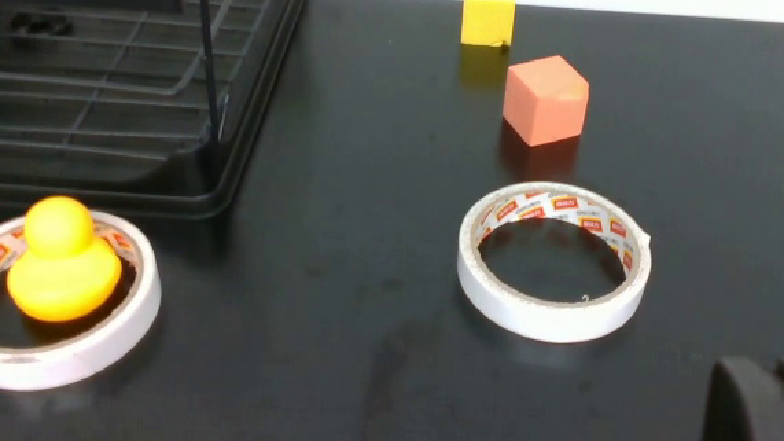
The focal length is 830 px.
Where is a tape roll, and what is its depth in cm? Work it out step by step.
Location: (541, 320)
Opposite edges: (459, 239), (644, 285)
Span in the image = √((644 - 459)² + (285 - 239)²) = 191 px
Real span ≈ 9.0 cm
Distance from the camera = focal length × real span / span in the image = 830 × 9.0 / 191 = 39.1 cm
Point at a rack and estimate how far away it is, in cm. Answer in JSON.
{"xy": [144, 36], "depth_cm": 54.6}
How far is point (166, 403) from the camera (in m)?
0.348
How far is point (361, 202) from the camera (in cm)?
45.2
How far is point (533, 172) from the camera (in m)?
0.481
